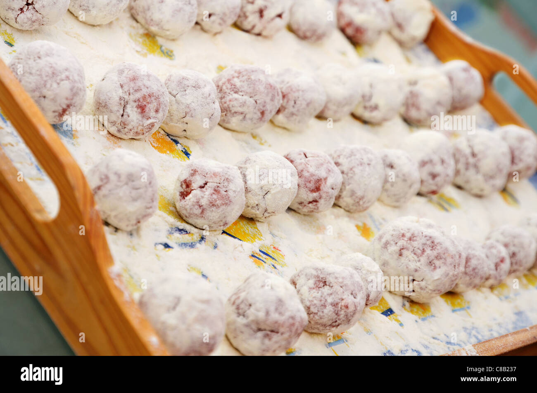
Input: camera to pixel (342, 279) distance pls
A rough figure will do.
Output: 40 cm
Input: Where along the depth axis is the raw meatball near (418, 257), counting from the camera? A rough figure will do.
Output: 43 cm
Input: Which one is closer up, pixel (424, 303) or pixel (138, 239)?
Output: Pixel (138, 239)
